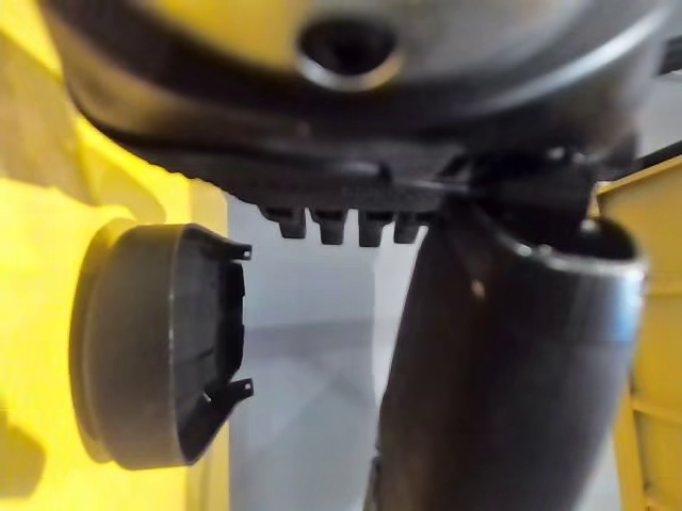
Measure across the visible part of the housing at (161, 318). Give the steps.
Physical span ~ 12.5 cm
Edges: (161, 225), (161, 467)
Span in the image = 467 - 225 = 242 px
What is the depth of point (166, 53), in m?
0.04
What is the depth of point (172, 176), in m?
0.27
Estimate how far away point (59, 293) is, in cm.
13.5
